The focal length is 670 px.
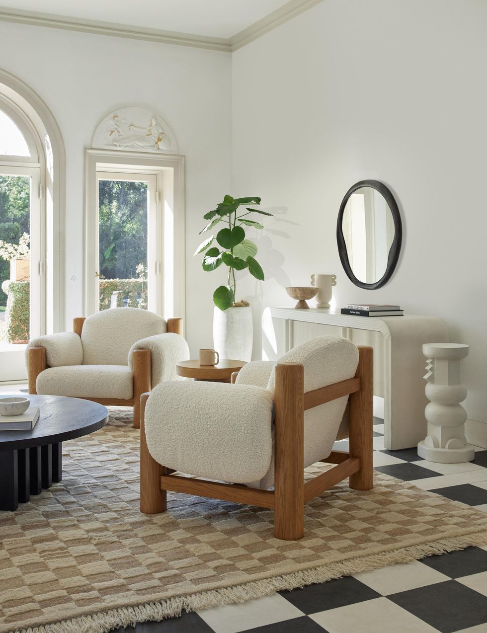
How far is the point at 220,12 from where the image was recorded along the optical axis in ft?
19.4

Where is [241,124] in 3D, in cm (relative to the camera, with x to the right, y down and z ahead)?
(-2, -190, 659)

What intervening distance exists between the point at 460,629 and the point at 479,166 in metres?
2.70

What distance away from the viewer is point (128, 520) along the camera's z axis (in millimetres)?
2590

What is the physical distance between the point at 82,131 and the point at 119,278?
1.43m

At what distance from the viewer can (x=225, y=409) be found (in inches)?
94.2

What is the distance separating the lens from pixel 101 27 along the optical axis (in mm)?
6090

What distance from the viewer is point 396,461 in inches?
140

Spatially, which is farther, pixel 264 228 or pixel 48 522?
pixel 264 228

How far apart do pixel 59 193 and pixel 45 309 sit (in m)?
1.07

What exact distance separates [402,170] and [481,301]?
1.11 m

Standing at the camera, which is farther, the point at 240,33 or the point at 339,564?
the point at 240,33

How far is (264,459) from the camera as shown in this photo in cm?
236

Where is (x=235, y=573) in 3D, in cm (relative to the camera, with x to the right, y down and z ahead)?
(-3, 82, 214)

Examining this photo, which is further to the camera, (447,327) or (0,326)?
(0,326)

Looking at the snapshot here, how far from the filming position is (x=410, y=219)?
14.2ft

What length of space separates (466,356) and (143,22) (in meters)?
4.41

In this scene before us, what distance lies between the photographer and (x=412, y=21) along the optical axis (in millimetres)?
4277

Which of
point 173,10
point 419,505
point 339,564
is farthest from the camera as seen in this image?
point 173,10

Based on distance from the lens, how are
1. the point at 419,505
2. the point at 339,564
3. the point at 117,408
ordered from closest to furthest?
1. the point at 339,564
2. the point at 419,505
3. the point at 117,408

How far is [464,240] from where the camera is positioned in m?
3.89

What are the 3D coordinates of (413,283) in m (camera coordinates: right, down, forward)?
(1.10, -0.21, 4.32)

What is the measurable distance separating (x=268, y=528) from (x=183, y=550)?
0.37 meters
